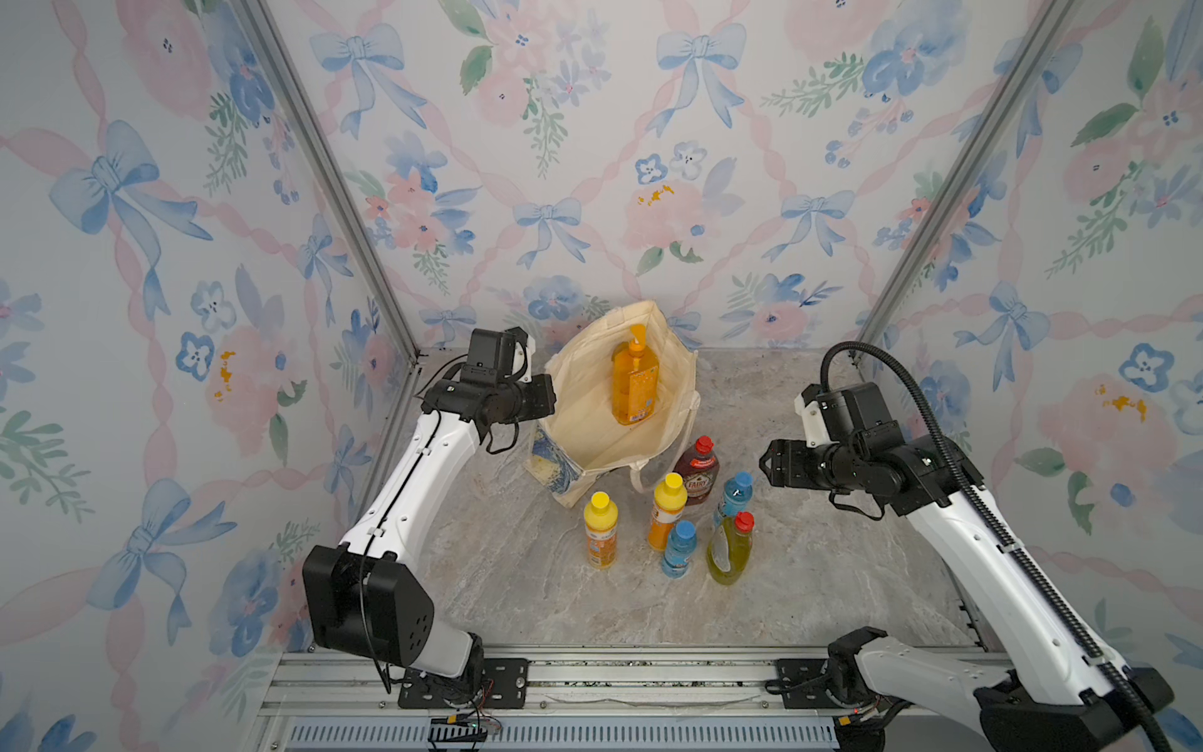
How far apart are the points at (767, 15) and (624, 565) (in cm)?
95.6
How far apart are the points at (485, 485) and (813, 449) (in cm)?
65.5
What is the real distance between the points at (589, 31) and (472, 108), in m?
0.234
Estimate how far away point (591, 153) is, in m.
0.895
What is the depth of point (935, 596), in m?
0.852
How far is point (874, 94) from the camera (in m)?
0.813
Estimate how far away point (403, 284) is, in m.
1.112
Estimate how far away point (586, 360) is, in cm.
93.1
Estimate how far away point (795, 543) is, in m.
0.916
